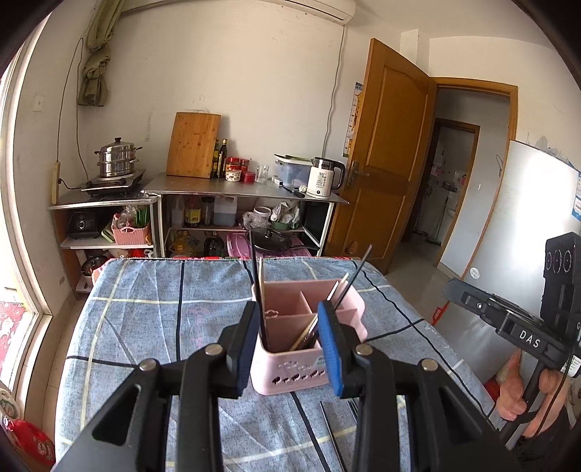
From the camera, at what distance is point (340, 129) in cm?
158.0

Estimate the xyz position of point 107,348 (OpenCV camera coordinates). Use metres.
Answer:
(-0.299, 0.164, 0.252)

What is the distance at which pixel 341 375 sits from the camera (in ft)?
0.226

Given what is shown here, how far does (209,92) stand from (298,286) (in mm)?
1479

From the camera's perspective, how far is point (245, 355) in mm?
81

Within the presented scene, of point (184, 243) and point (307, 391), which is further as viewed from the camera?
point (184, 243)

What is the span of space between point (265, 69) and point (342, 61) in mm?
647

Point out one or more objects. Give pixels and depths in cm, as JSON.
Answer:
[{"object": "pink compartmented utensil holder", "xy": [291, 378], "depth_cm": 27.5}, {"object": "wooden door", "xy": [385, 153], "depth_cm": 140.0}, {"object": "cutting board", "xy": [194, 145], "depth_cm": 125.0}, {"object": "kettle", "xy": [323, 178], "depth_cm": 124.5}, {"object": "blue checked tablecloth", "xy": [153, 312], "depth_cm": 36.1}, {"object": "steamer pot", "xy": [116, 158], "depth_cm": 88.1}]

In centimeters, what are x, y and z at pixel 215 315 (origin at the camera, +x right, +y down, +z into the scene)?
(-13.6, 12.4, 39.4)

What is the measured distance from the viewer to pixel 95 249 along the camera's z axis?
1.038 metres

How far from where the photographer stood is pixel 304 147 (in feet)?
5.116

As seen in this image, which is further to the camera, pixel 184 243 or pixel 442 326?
pixel 184 243

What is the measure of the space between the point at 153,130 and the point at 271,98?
844mm

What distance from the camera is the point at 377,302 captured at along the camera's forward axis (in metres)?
0.519

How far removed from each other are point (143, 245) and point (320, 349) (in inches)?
45.53

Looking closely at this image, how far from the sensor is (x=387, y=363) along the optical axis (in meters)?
0.068

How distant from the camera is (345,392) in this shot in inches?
2.56

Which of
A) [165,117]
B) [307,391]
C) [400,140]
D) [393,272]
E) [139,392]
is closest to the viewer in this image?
[139,392]
